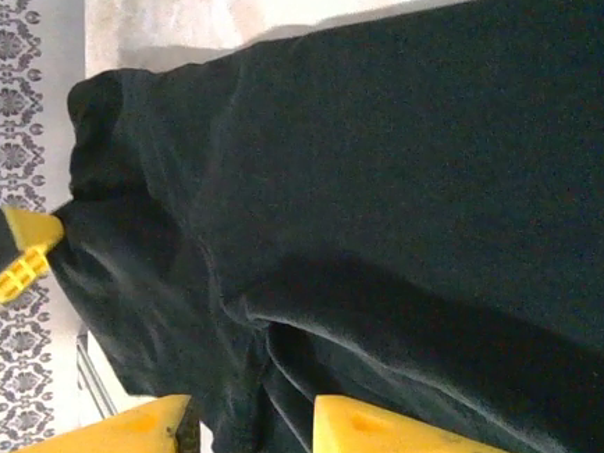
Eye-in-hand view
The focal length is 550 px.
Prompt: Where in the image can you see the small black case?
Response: I can't spot any small black case.

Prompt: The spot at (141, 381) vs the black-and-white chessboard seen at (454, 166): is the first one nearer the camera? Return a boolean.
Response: I'd need a view that shows the black-and-white chessboard, and this one doesn't.

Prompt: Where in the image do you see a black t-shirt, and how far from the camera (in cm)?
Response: (433, 153), 19 centimetres

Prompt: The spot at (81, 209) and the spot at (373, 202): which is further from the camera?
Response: The spot at (81, 209)

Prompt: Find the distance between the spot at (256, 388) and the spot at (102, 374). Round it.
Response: 40 centimetres

